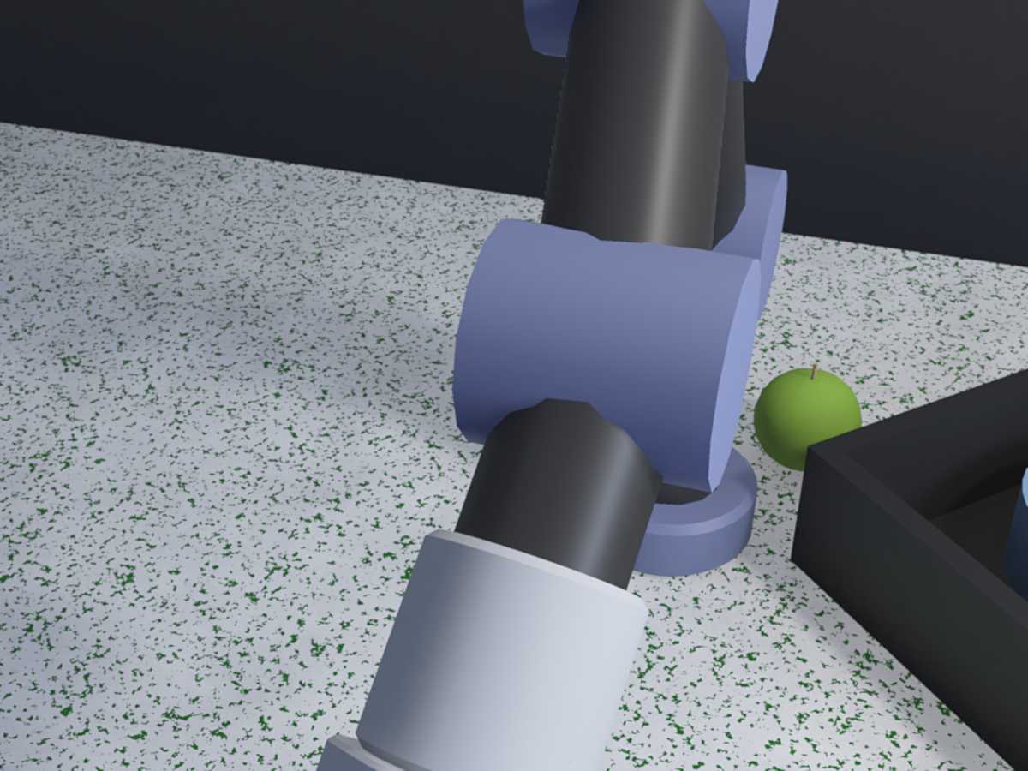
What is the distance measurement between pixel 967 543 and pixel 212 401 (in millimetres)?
448

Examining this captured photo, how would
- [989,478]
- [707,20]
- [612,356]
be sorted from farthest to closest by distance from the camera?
[989,478] → [707,20] → [612,356]

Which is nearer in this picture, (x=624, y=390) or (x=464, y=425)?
(x=624, y=390)

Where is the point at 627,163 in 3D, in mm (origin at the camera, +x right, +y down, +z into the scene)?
(35, -69, 446)

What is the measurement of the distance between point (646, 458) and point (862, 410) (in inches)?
19.26

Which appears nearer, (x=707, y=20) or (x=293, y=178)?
(x=707, y=20)

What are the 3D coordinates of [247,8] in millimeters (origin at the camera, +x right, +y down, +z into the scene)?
(-232, -328, 1253)

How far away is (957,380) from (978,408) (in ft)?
0.53

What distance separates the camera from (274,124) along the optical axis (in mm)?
1309

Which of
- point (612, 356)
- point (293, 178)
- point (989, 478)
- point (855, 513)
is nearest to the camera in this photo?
point (612, 356)

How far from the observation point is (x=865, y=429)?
2.400ft

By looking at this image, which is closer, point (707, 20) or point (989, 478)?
point (707, 20)

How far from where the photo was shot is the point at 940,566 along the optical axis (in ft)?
2.14

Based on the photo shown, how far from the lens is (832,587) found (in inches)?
28.87

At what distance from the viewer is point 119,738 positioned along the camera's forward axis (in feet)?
2.16

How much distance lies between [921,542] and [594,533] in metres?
0.30

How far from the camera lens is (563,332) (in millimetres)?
417

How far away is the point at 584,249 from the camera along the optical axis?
430 mm

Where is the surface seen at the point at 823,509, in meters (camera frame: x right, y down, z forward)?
(0.155, 0.062, 0.722)

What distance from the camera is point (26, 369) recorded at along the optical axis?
35.79 inches

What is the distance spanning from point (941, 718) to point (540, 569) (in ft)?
1.15

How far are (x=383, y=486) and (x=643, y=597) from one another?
0.17 m

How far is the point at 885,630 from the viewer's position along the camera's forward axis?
2.305ft
